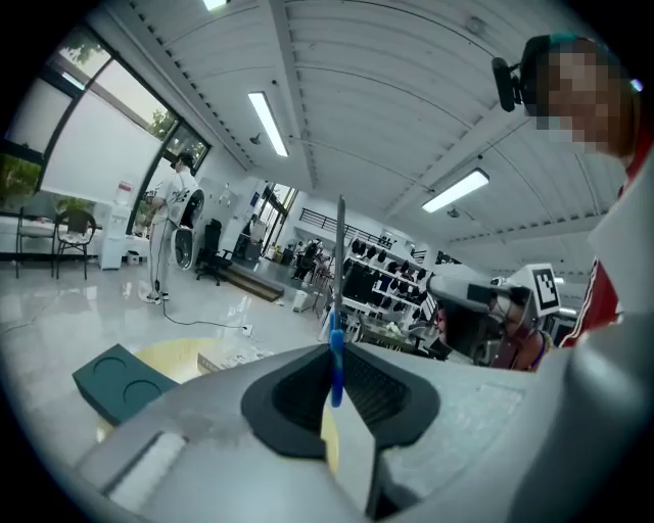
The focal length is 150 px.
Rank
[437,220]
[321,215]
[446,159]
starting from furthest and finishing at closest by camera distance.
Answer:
[321,215], [437,220], [446,159]

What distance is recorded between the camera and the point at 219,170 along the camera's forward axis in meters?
2.650

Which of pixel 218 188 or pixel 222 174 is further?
pixel 222 174

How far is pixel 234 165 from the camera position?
116.50 inches

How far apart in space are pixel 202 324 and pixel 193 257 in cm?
178.3

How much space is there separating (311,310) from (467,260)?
4.170m

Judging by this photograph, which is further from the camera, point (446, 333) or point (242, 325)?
point (242, 325)

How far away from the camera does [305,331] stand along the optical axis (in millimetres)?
2307

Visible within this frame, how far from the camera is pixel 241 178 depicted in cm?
336.1

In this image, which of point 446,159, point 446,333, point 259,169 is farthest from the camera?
point 259,169

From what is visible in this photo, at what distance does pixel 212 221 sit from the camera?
2.477 m

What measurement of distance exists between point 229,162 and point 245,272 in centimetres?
258.8

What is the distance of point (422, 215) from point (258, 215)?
15.534 feet

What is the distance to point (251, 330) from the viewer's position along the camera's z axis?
1.739 metres

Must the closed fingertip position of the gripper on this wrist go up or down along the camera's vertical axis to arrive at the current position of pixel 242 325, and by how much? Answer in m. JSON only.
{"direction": "down", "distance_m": 0.710}

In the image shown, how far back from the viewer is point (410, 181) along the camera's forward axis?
2022mm

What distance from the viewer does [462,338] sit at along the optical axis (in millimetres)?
168

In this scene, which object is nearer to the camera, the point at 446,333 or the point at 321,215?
the point at 446,333

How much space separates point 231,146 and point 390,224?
3.970 metres

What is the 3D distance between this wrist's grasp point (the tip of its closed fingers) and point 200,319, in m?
2.083

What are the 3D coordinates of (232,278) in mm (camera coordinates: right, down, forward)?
(-2002, 269, 2863)

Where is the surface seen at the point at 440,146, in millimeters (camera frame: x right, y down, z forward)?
(1240, -1334, 1257)

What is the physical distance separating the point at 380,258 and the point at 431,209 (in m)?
1.286

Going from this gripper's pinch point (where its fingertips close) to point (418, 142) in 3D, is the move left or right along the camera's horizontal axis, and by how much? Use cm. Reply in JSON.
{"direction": "right", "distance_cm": 101.2}

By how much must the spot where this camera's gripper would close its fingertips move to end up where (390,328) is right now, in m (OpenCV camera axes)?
(0.728, 0.716, 1.626)

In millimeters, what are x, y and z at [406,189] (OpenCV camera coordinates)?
(1303, -1305, 2349)

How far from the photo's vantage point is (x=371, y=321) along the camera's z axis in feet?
6.194
